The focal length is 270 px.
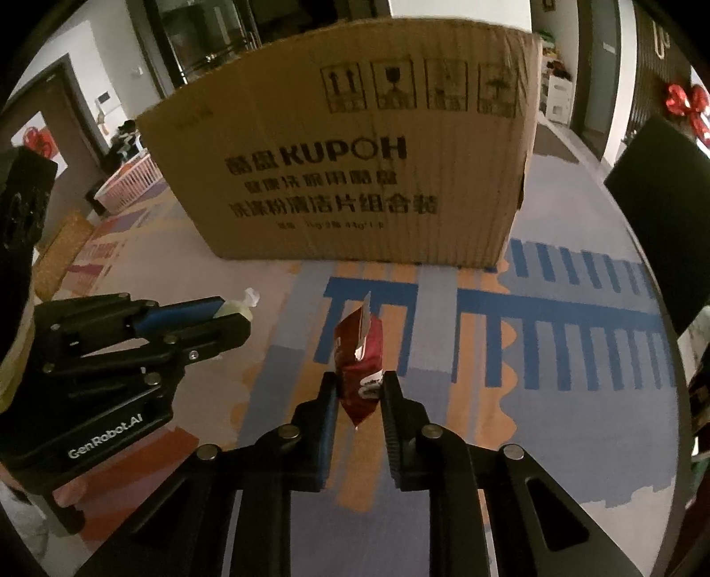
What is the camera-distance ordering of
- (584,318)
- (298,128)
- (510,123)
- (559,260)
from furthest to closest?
(559,260)
(584,318)
(298,128)
(510,123)

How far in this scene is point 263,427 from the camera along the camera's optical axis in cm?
14.0

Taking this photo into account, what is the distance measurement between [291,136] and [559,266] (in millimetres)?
199

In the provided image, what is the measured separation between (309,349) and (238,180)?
11.4 cm

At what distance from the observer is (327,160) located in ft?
0.41

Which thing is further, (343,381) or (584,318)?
(584,318)

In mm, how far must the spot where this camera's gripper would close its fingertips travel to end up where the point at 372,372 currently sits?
28

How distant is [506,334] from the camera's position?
0.15 metres

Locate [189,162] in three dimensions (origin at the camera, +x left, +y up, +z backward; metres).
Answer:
(0.108, 0.091, -0.131)

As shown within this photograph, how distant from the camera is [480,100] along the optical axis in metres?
0.08

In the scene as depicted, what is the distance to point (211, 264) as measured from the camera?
0.745 ft

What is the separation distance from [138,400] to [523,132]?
179 mm

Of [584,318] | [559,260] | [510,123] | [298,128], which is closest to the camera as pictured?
[510,123]

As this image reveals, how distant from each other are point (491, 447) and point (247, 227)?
20.6 centimetres

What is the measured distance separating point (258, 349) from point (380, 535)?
134 mm

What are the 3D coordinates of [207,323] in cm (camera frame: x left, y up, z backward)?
(7.3, -0.9, -11.7)

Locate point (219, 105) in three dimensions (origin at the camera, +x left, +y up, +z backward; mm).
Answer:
(71, 102, -98)

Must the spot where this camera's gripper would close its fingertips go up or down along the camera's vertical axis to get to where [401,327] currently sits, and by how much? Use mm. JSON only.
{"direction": "up", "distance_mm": 23}

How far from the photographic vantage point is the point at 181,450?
0.14m

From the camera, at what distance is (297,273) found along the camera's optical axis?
0.654ft

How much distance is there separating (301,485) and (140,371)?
73 mm

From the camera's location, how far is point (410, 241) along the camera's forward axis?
0.16 metres

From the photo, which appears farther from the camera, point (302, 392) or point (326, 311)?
point (326, 311)

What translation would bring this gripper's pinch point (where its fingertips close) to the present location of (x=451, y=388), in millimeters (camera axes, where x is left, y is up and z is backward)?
(-49, -8, -7)

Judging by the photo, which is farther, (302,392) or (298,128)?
(302,392)

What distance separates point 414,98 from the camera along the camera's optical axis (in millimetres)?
88

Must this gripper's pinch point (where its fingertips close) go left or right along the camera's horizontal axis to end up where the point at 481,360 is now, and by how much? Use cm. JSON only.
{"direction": "right", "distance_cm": 6.8}
